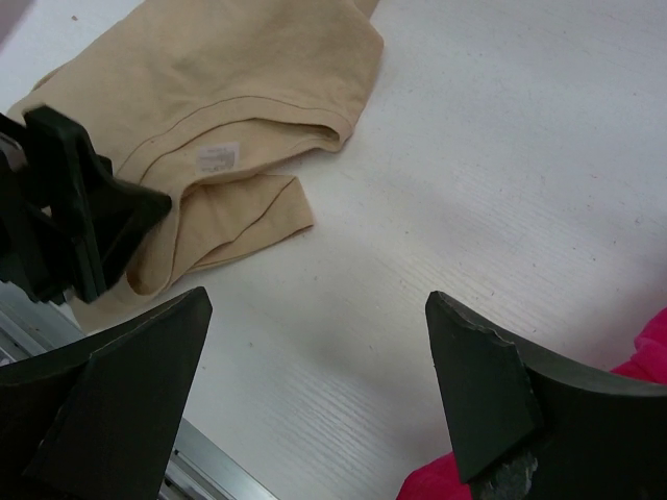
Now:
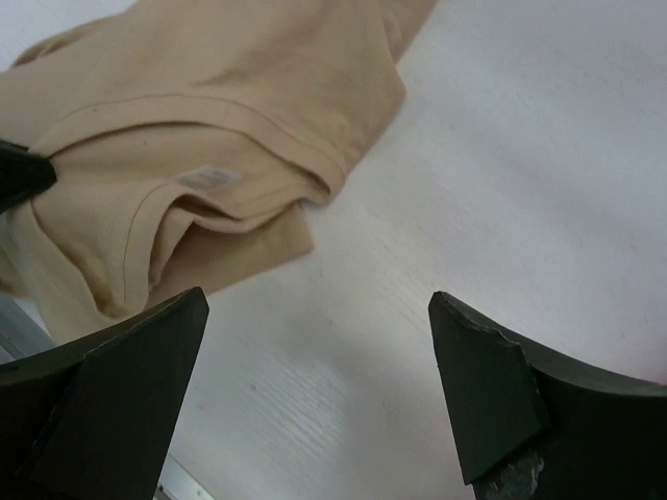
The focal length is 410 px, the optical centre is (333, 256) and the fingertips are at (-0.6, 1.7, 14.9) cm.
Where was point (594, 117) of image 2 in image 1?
[542, 63]
